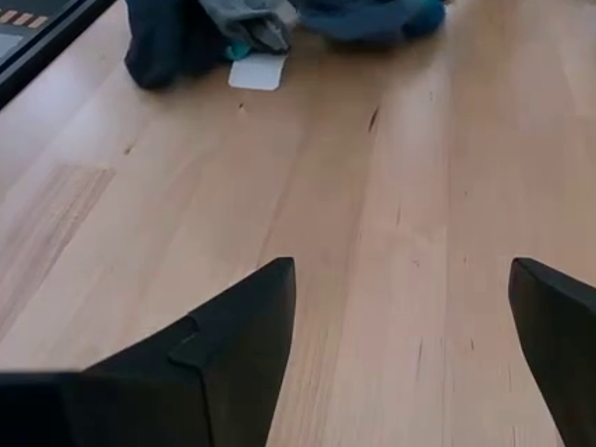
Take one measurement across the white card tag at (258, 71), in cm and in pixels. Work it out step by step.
Physical size ≈ 3.7 cm
Edges: (231, 70), (281, 73)
Size in the image = √((281 − 231)² + (73 − 70)²) = 50 px
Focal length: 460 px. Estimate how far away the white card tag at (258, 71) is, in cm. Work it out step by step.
Depth = focal length × physical size ÷ size in the image = 460 × 3.7 ÷ 50 = 34.0 cm
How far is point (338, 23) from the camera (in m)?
0.341
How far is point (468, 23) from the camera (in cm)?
40.7
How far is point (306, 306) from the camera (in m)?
0.216
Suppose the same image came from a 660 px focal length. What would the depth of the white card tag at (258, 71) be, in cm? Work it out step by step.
Depth = focal length × physical size ÷ size in the image = 660 × 3.7 ÷ 50 = 48.8 cm
